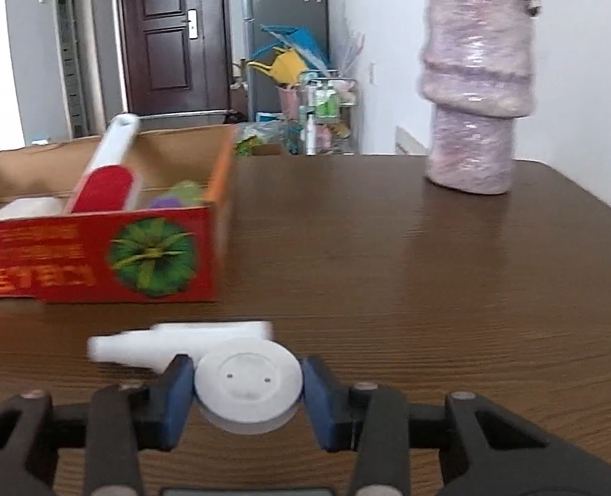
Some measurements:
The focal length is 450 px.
farther from viewpoint the surface at 493,97 vs the surface at 50,238:
the surface at 493,97
farther from viewpoint the surface at 327,294 vs the surface at 148,166:
the surface at 148,166
farther from viewpoint the surface at 74,63 vs the surface at 156,99:
the surface at 156,99
the surface at 376,117 range from camera:
175.4 centimetres
3D dist the surface at 148,166 to the surface at 156,99:
450.2 centimetres
